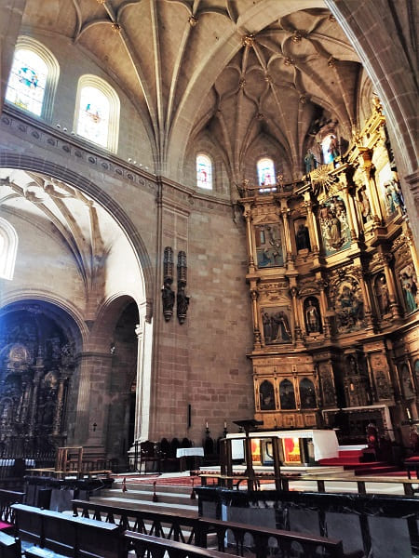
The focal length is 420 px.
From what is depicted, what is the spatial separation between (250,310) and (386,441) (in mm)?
8187

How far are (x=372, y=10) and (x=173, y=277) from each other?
1014 centimetres

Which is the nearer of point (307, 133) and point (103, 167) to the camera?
point (103, 167)

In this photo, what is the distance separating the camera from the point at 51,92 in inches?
599

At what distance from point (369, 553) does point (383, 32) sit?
1100 centimetres

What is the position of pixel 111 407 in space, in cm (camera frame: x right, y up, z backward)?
(-412, -541, -1761)

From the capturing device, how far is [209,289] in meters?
17.4

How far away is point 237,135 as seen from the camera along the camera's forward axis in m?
20.3

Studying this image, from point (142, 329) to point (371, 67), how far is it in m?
10.7

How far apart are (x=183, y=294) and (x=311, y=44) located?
1181cm

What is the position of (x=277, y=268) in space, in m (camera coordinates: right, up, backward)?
(2.94, 0.47, -18.30)

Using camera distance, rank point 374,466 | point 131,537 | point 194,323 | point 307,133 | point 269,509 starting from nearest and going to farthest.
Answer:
point 131,537 < point 269,509 < point 374,466 < point 194,323 < point 307,133

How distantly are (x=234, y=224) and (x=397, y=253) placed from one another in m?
7.22

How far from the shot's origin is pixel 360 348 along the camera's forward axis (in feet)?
50.7

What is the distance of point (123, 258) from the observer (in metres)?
17.2

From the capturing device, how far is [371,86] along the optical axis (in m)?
17.3

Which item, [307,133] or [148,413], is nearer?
[148,413]

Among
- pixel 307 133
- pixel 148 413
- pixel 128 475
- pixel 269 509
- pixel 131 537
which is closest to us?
pixel 131 537

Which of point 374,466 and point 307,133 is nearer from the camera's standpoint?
point 374,466

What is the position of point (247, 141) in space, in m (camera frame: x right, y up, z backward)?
(1.86, 6.78, -20.73)

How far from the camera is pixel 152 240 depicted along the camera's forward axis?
1608 centimetres

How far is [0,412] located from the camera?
58.0 ft

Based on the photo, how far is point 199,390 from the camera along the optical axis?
1558 cm
